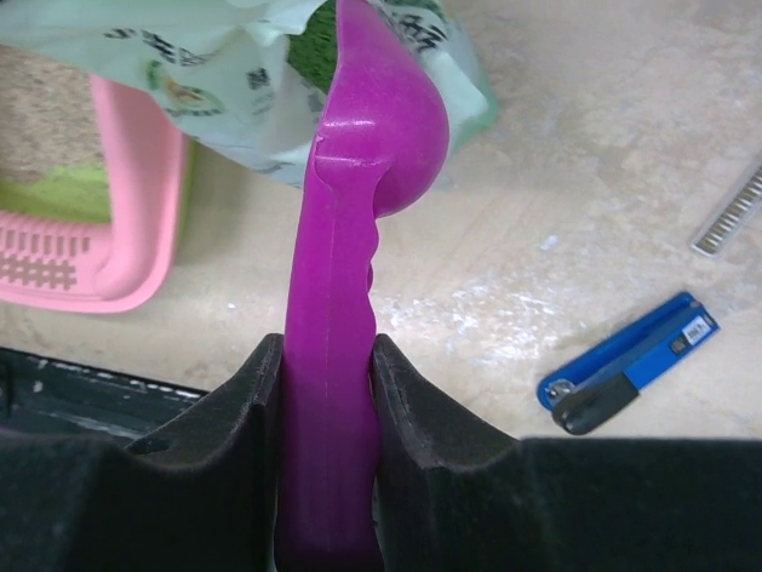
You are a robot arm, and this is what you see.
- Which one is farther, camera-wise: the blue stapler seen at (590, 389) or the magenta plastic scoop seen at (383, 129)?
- Looks like the blue stapler.
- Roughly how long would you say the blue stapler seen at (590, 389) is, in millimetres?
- 144 millimetres or so.
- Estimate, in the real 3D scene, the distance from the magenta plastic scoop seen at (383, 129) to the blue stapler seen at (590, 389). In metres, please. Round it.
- They're about 0.35 metres apart.
